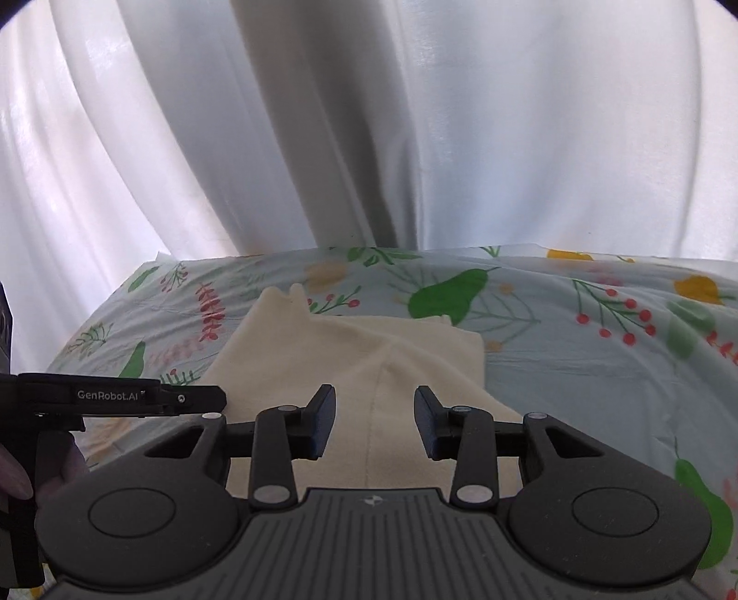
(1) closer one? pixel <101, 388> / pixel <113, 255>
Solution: pixel <101, 388>
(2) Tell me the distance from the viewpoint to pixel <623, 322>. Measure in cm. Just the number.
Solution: 24.3
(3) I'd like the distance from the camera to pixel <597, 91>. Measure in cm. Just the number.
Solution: 22.5
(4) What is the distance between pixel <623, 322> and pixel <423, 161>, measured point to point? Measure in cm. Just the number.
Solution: 26.4
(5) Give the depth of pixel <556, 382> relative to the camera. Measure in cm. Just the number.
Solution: 22.9
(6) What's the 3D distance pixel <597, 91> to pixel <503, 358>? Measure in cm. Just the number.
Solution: 27.3
